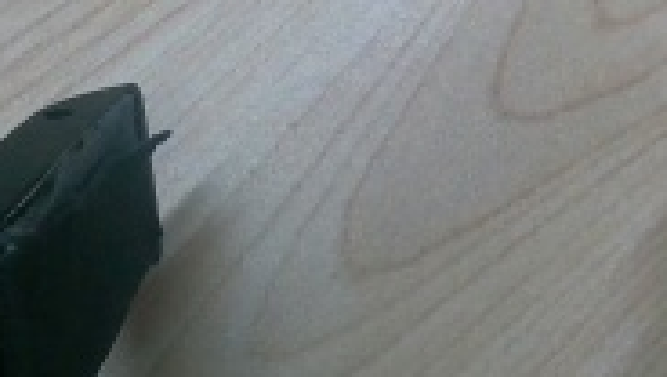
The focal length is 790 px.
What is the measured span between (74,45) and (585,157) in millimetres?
80

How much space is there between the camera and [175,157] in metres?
0.12

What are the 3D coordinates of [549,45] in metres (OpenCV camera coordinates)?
(0.033, -0.022, 0.118)

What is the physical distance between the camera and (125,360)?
4.34 inches

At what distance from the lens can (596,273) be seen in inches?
4.25

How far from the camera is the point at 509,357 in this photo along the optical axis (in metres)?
0.11

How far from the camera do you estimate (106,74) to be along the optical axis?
0.404ft

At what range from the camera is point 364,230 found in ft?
0.37

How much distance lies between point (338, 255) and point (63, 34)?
0.184ft

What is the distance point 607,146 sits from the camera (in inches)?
4.44

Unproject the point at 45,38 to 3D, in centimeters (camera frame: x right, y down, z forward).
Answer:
(-4.4, -2.4, 12.6)

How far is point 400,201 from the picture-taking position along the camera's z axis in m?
0.11

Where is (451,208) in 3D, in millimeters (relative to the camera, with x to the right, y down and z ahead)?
(17, 3, 112)

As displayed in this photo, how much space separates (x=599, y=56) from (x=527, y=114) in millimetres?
15

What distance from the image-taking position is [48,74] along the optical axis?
0.407 ft

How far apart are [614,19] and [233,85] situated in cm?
6.0

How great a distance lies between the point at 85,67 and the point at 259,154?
0.103 ft

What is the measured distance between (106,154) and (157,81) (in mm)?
35
